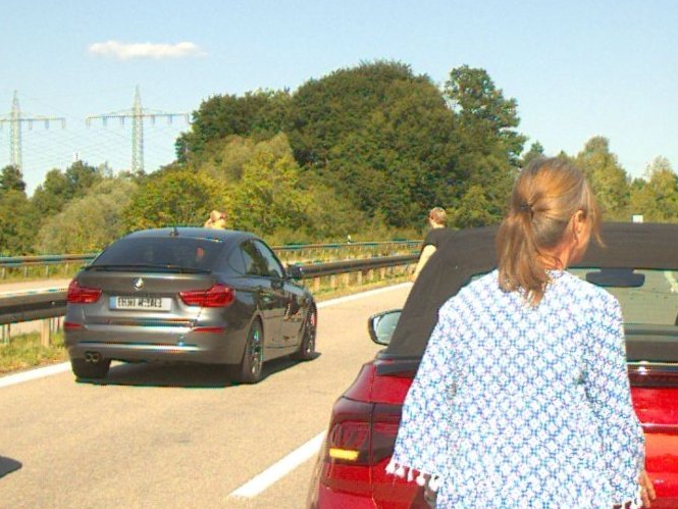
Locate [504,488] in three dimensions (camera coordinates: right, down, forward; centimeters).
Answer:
(35, 48, 353)

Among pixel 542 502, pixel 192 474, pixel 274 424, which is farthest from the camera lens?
pixel 274 424

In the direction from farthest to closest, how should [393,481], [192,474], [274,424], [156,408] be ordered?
[156,408]
[274,424]
[192,474]
[393,481]

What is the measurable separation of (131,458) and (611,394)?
764cm

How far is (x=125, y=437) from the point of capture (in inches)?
473

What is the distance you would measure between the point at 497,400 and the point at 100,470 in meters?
6.99

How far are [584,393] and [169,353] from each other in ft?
39.4

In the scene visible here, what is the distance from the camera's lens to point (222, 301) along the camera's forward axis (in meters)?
15.6

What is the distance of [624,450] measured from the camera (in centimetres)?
365

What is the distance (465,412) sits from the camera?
373 cm

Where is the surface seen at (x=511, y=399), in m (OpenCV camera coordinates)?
(0.38, 0.30, 3.61)

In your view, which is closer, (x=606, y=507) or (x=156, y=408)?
(x=606, y=507)

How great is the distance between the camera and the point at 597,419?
12.0ft

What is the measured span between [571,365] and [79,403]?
11.0 m

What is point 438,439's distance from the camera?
3.76m

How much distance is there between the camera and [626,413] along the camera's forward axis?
3657 millimetres

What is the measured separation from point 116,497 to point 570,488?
6254 millimetres

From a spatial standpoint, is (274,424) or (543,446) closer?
(543,446)

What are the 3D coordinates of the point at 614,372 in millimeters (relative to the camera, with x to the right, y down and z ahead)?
(610, 249, 3634)

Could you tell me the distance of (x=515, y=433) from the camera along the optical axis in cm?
356

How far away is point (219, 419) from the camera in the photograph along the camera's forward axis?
42.9 ft

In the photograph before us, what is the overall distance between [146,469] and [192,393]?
4.71 metres
